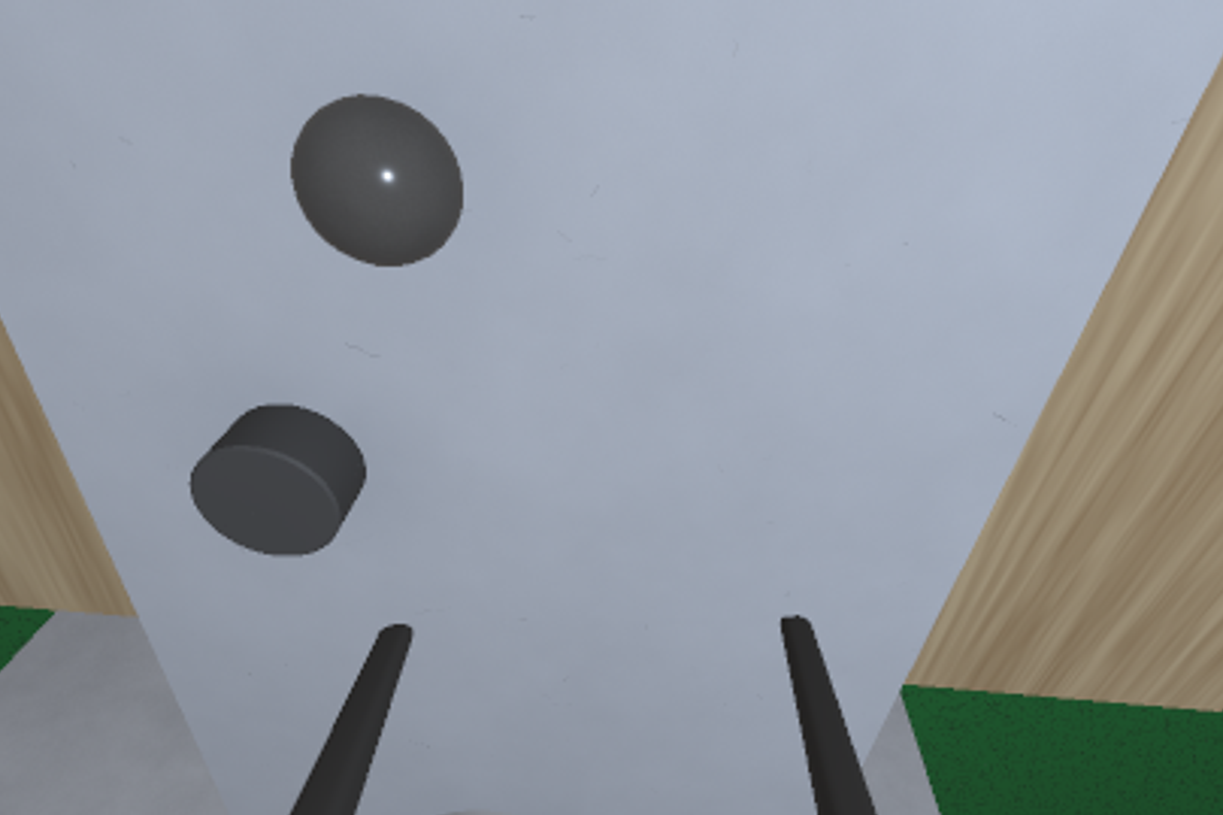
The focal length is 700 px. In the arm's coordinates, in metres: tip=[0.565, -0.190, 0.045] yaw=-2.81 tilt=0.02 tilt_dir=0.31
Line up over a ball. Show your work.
Ball: pixel (376, 180)
Where the gripper would land: (624, 344)
Error right in the image ~ -0.053 m
Error up in the image ~ 0.058 m
Image right, in the arm's axes = (cos(yaw), sin(yaw)) = (cos(-2.81), sin(-2.81)) = (-0.946, -0.326)
Image up, in the arm's axes = (-sin(yaw), cos(yaw)) = (0.326, -0.946)
Move = error right * image right + error up * image up = -0.053 * (-0.946, -0.326) + 0.058 * (0.326, -0.946) = (0.069, -0.038) m
Target = tip + move = (0.565, -0.190) + (0.069, -0.038) = (0.634, -0.228) m
Distance to move = sqrt(0.069**2 + (-0.038)**2) = 0.079 m
Already lined up (within 0.02 m)? 0.079 >= 0.02, so no
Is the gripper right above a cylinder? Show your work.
Cylinder: pixel (280, 480)
Where the gripper would land: (624, 344)
Error right in the image ~ -0.109 m
Error up in the image ~ -0.033 m
Image right, in the arm's axes = (cos(yaw), sin(yaw)) = (cos(-2.81), sin(-2.81)) = (-0.946, -0.326)
Image up, in the arm's axes = (-sin(yaw), cos(yaw)) = (0.326, -0.946)
Move = error right * image right + error up * image up = -0.109 * (-0.946, -0.326) + (-0.033) * (0.326, -0.946) = (0.092, 0.067) m
Target = tip + move = (0.565, -0.190) + (0.092, 0.067) = (0.657, -0.123) m
Distance to move = sqrt(0.092**2 + 0.067**2) = 0.114 m
Lined up (within 0.02 m)? 0.114 >= 0.02, so no
